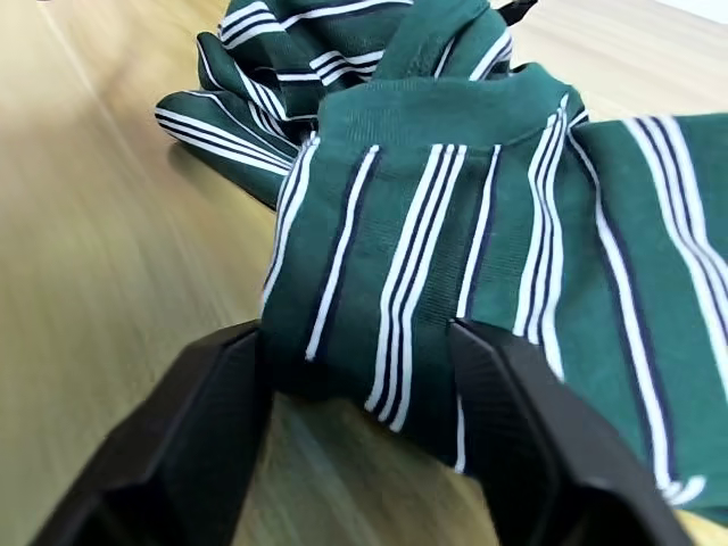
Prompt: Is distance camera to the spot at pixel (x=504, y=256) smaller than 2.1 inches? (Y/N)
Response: N

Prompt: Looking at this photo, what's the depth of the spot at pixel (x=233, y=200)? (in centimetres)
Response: 13.9

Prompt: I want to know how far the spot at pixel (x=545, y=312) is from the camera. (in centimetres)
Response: 10.6

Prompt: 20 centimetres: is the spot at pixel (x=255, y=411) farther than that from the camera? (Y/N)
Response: N

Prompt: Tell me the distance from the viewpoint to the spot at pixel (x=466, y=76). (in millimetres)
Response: 134

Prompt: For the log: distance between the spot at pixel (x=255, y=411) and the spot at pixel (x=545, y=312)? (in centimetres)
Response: 8.8

